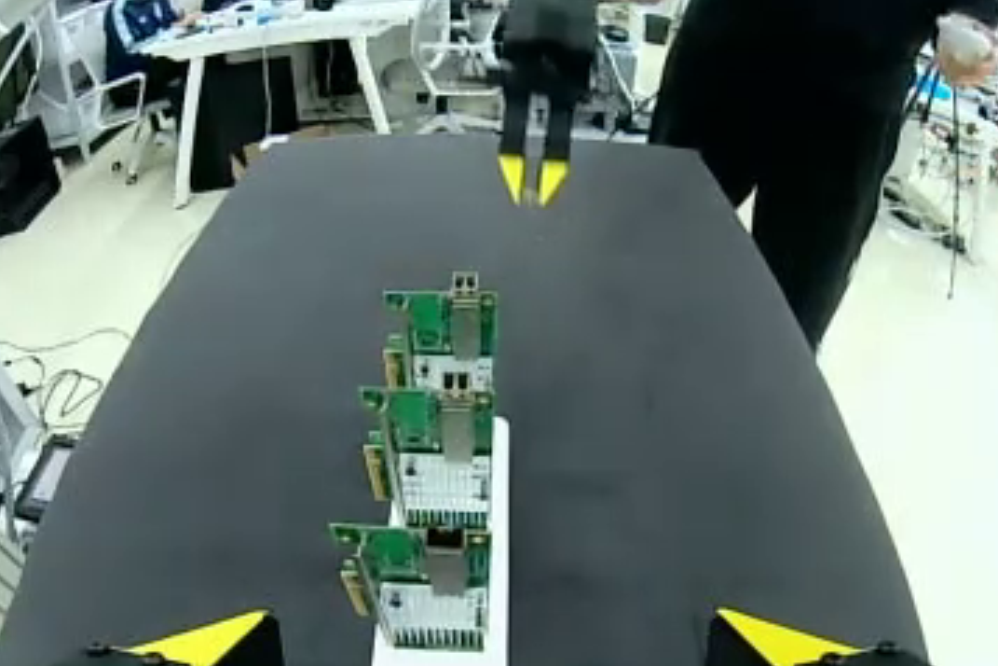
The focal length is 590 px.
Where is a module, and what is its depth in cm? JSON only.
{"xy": [420, 580], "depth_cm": 24.8}
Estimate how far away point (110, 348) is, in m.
1.644
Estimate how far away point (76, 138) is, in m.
2.696
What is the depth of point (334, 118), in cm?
278.5
